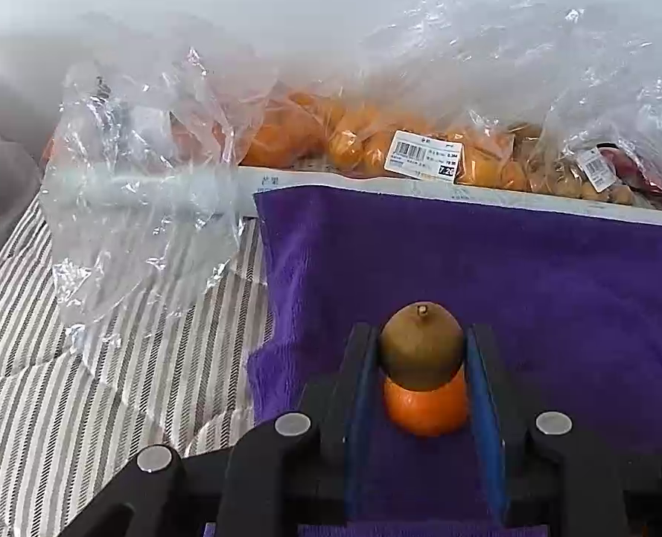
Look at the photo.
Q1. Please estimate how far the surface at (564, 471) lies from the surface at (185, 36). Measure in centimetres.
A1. 25.8cm

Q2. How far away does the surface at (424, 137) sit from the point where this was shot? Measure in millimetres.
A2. 353mm

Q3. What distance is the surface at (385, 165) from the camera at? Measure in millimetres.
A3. 354mm

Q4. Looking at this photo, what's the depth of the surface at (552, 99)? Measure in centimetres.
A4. 35.9cm

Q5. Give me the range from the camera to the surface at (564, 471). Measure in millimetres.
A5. 62mm

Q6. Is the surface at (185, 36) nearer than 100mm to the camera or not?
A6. nope

